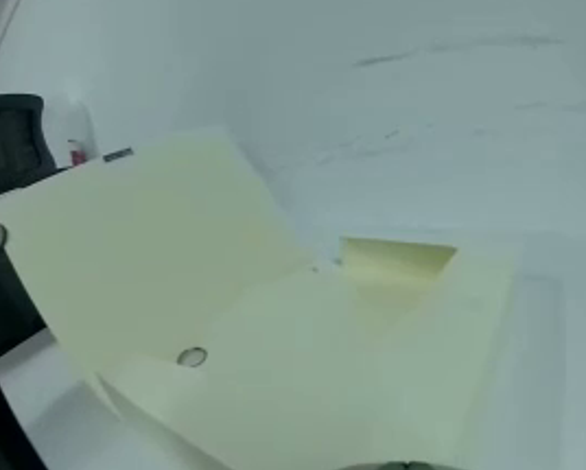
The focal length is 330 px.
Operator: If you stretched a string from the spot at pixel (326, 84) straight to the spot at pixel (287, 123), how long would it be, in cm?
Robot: Straight line: 12.0 cm.
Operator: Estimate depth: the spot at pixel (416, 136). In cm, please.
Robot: The depth is 55.2 cm.
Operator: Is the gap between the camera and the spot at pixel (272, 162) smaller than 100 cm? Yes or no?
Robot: Yes
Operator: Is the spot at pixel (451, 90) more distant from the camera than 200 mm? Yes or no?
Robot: Yes
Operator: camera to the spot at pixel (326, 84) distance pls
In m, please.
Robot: That's 0.635 m.
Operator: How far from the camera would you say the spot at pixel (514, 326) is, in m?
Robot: It's roughly 0.244 m from the lens.
